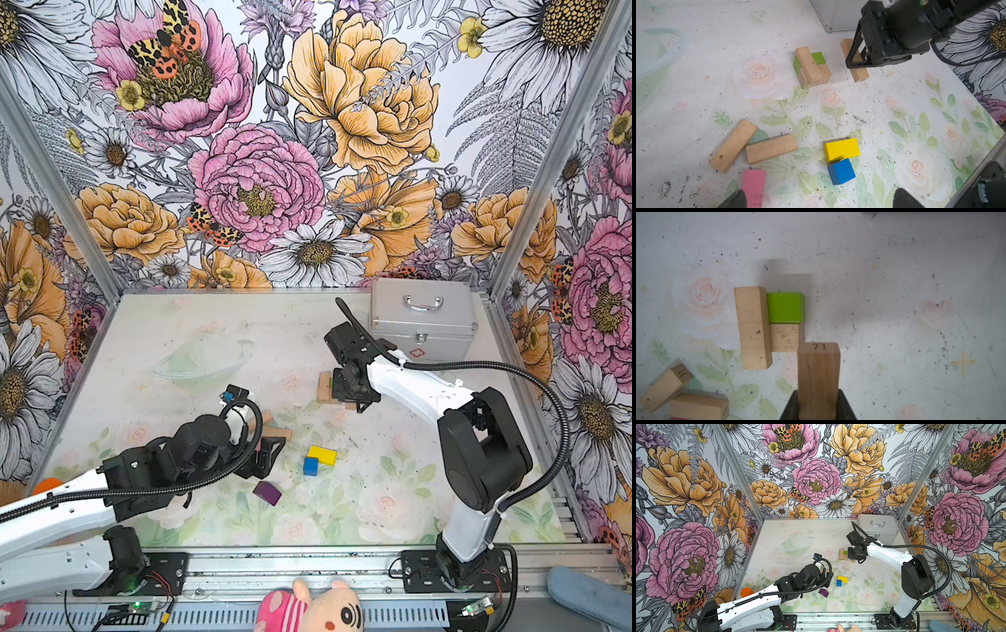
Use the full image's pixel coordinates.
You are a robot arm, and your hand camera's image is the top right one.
Question: With 8.4 inches more along my pointing direction, would I still be short of the loose wood blocks located at [770, 148]?
Answer: No

Question: With 20 inches more along my pointing direction, would I still be short of the tower located at [811, 67]?
Answer: No

Question: To line the hand up with the tower located at [811, 67], how far left or right, and how far up or down? Tell me briefly.
Answer: About 0.5 inches left and 0.9 inches up.

Question: Where's the loose wood blocks located at [770, 148] relative to the claw, left or right? Tell me briefly.
Answer: Should be left.

